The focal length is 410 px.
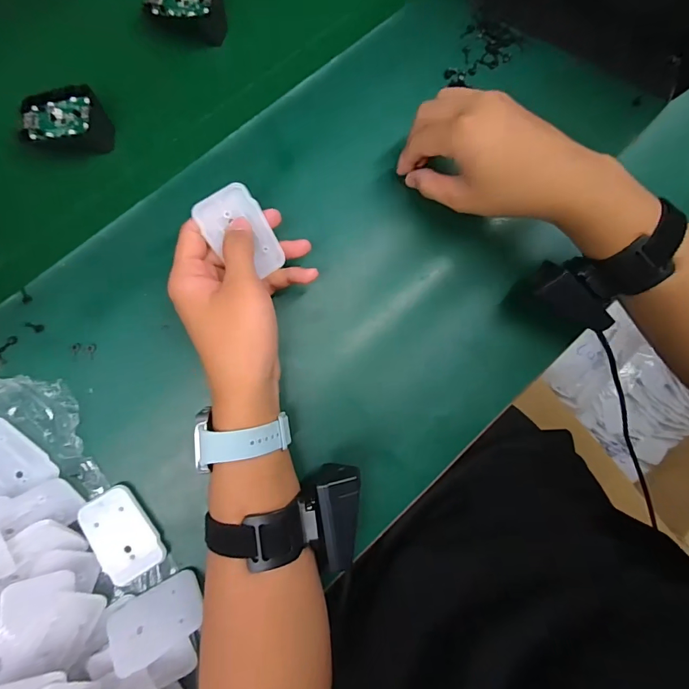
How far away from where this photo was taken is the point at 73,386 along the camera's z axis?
0.330 meters

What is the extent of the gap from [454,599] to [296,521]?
0.486ft

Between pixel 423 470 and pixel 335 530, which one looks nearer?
pixel 335 530

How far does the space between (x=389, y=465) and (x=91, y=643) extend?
0.869ft

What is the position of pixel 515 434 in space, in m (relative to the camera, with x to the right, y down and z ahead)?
(0.207, 0.109, 0.501)

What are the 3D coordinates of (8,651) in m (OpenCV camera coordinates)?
(-0.233, 0.213, 0.295)

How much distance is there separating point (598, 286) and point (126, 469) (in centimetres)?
40.0

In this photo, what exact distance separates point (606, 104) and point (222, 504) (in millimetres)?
520

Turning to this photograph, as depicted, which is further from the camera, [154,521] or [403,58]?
[403,58]

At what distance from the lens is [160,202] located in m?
0.350

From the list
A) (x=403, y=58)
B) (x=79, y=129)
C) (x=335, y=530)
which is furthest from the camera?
(x=403, y=58)

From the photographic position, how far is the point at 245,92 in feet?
1.245

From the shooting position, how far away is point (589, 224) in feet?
0.957

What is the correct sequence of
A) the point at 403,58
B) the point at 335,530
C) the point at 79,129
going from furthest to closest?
the point at 403,58 > the point at 79,129 > the point at 335,530

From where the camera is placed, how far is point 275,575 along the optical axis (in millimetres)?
285

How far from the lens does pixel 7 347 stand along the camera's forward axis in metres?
0.334

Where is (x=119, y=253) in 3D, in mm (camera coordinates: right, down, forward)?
(-189, -77, 347)

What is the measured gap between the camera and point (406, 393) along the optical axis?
37.9cm

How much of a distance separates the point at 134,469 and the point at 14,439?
0.092 meters

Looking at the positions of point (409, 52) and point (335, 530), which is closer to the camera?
point (335, 530)

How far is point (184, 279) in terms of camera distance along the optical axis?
0.281m

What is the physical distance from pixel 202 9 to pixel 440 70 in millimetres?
221

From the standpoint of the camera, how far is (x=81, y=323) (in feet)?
1.115
